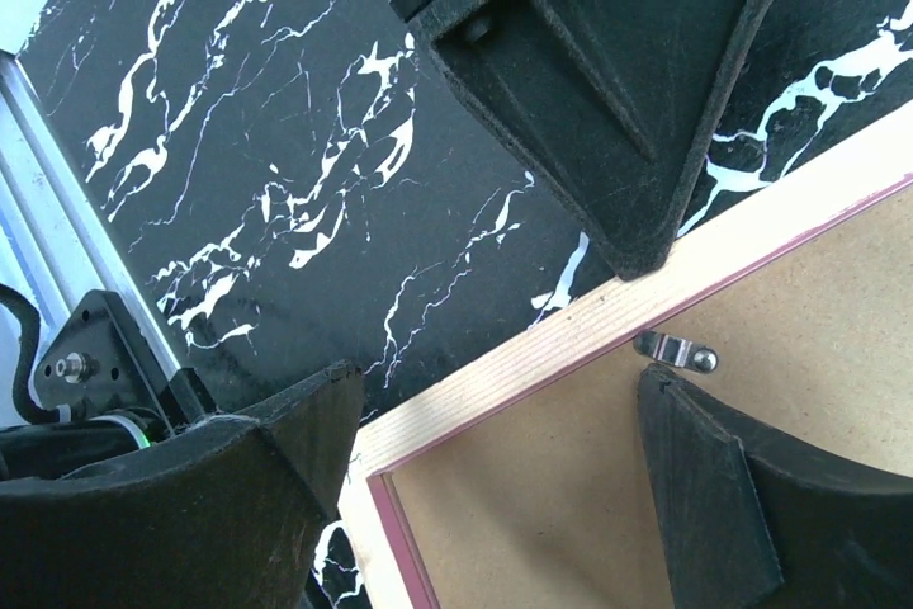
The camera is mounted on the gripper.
Operator: What's the straight-line gap from fingertip to the small metal turn clip? A rough figure will do.
Robot: Distance is 5 centimeters.
